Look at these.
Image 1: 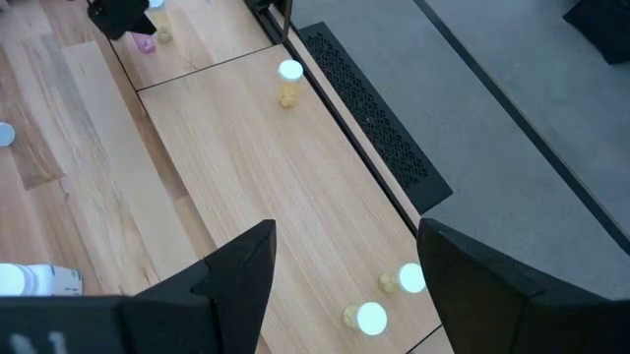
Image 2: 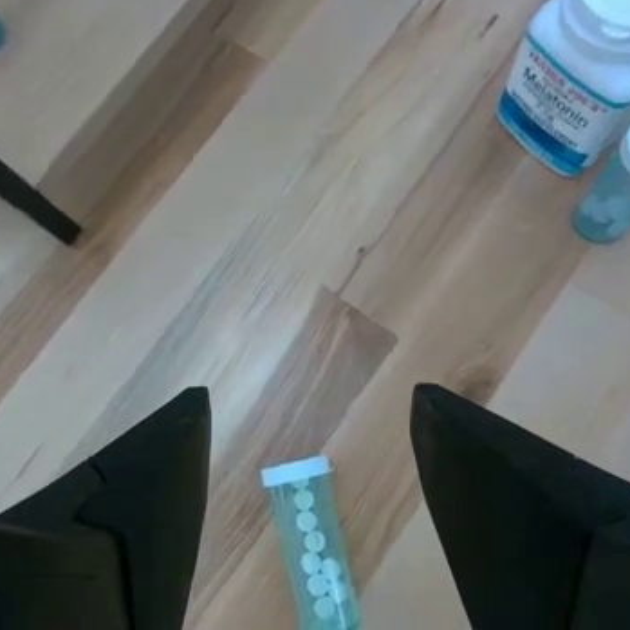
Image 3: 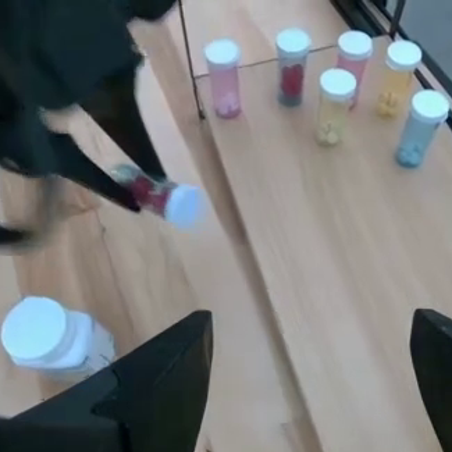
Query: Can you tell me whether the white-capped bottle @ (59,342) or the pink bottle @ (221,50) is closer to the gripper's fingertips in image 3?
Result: white-capped bottle
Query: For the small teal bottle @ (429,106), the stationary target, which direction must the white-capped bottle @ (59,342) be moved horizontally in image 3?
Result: right
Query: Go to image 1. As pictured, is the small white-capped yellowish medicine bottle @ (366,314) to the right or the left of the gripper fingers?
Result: right
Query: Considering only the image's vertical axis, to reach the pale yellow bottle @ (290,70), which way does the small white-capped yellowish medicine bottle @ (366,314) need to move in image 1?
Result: up
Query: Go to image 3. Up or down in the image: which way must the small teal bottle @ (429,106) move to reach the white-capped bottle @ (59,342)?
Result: down
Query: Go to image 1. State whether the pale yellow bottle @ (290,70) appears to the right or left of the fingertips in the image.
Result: left
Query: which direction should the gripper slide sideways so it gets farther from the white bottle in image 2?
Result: left
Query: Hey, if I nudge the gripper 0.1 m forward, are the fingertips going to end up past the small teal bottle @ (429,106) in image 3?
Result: No
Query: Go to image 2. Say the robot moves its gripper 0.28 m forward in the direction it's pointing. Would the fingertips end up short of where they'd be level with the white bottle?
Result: No
